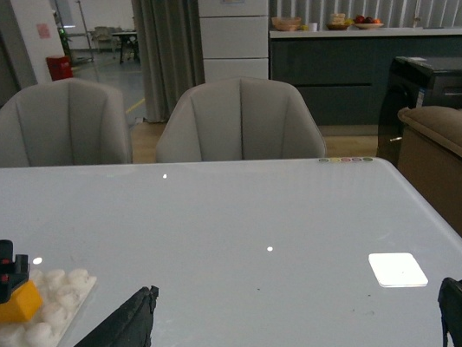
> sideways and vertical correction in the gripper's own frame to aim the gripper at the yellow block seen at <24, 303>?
26.7 cm left; 21.2 cm down
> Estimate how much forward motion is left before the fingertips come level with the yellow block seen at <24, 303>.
20.6 cm
